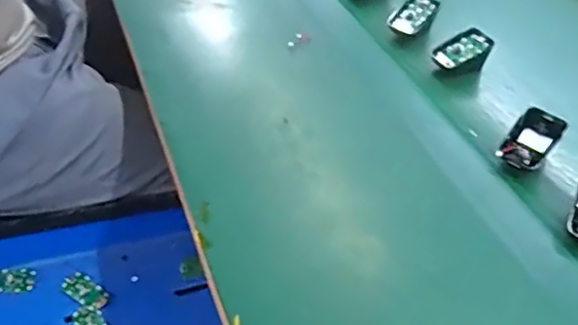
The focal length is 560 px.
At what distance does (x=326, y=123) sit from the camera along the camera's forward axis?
0.623 meters

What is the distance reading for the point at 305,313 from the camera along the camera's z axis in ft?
1.472

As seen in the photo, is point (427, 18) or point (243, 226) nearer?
point (243, 226)

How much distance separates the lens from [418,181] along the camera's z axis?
0.566 meters

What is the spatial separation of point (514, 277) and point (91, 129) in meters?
0.506

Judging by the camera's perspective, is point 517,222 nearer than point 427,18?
Yes

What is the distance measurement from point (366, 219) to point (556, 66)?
59.9 centimetres

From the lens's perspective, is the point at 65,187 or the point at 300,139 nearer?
the point at 300,139

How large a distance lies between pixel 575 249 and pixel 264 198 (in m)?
0.283

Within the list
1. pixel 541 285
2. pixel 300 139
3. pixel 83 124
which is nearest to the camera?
pixel 541 285

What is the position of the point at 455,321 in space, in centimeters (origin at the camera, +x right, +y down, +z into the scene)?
(13.3, 12.7, 44.8)

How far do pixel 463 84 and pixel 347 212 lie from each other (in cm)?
26.4

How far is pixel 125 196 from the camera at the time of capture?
2.374 feet

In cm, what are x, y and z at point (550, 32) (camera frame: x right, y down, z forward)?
(43.4, -21.6, 93.2)

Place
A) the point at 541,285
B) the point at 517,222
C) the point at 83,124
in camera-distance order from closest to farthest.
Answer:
the point at 541,285 → the point at 517,222 → the point at 83,124

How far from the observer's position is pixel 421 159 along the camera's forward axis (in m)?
0.588

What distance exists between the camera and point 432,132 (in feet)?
2.018

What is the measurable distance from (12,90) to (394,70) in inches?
18.06

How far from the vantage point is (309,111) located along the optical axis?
2.076ft

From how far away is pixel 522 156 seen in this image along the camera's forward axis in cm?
56.1

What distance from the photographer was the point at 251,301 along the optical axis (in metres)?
0.451

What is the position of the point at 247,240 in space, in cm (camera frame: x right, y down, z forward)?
(-3.6, 6.9, 49.4)

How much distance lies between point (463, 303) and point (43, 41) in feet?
2.329
